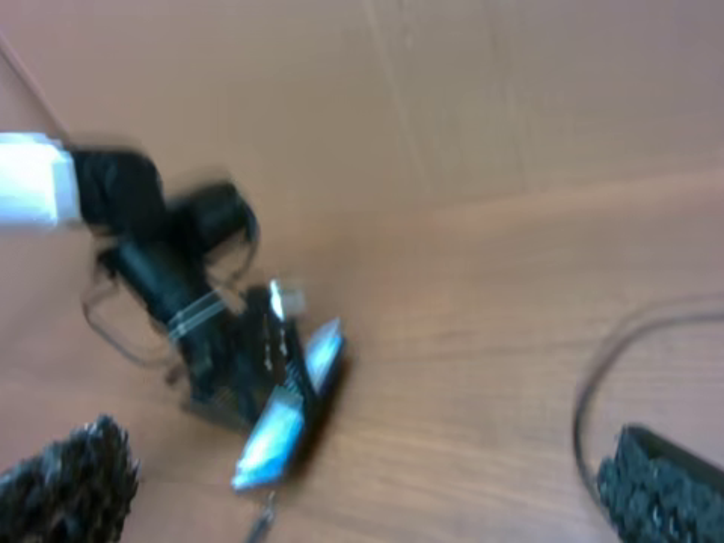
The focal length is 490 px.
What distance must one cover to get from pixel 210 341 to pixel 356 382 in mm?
146

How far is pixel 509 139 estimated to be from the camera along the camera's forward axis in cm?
60.5

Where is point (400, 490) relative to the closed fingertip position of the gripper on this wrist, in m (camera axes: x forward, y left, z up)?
(0.270, -0.026, -0.129)

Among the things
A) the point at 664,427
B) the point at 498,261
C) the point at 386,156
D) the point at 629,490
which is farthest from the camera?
the point at 386,156

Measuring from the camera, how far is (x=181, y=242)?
0.418m

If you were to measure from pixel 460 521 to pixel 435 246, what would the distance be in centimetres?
32.9

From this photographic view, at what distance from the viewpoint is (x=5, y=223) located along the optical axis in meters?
0.324

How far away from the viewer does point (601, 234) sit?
0.491 meters

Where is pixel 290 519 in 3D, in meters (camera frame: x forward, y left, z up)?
(0.384, 0.056, -0.194)

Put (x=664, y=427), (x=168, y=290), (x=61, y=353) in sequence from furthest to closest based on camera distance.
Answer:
(x=61, y=353), (x=168, y=290), (x=664, y=427)

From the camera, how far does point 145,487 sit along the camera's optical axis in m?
0.474

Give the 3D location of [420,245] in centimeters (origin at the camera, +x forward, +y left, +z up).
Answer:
(60.7, -7.3, 3.3)

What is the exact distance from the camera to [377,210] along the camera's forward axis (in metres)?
0.721

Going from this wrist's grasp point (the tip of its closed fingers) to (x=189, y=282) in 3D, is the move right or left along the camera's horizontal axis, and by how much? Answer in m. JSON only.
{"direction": "left", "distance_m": 0.144}

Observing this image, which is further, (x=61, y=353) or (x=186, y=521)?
(x=61, y=353)

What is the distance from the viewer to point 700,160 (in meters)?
0.517

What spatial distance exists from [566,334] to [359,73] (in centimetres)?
41.7

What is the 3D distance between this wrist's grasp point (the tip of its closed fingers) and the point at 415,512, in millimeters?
289

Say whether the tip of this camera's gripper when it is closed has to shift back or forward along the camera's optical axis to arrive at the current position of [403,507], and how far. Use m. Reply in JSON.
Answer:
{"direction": "forward", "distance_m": 0.259}

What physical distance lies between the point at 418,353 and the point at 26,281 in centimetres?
83.5

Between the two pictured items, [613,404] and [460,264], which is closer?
[613,404]

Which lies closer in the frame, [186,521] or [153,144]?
[186,521]

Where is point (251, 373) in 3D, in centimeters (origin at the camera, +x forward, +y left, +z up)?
(39.0, 8.7, -8.0)

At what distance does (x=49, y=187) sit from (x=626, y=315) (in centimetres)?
44.9

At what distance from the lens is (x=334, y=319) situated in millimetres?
560

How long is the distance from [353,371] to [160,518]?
0.213 meters

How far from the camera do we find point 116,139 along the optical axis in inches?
35.53
